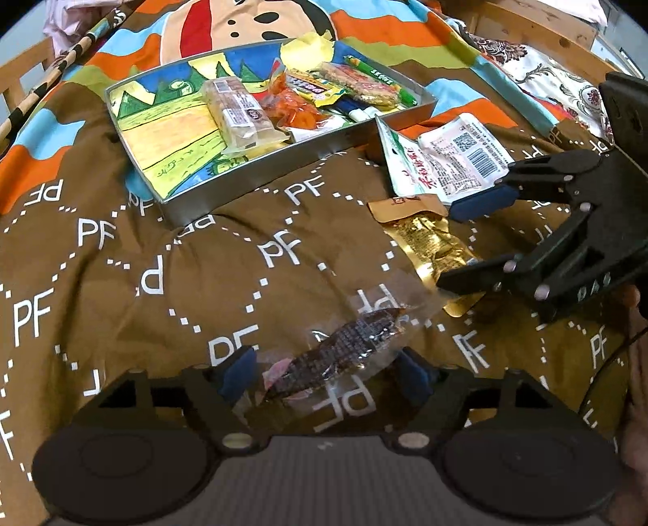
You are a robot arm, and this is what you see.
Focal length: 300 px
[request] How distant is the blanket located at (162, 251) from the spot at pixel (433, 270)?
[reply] around 7 inches
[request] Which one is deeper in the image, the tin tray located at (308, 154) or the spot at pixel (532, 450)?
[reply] the tin tray located at (308, 154)
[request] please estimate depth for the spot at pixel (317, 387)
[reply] around 6 inches
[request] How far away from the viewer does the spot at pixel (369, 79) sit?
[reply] around 13 inches
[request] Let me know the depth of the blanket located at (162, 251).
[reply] around 7 inches
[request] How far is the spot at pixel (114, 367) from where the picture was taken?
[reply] around 5 inches
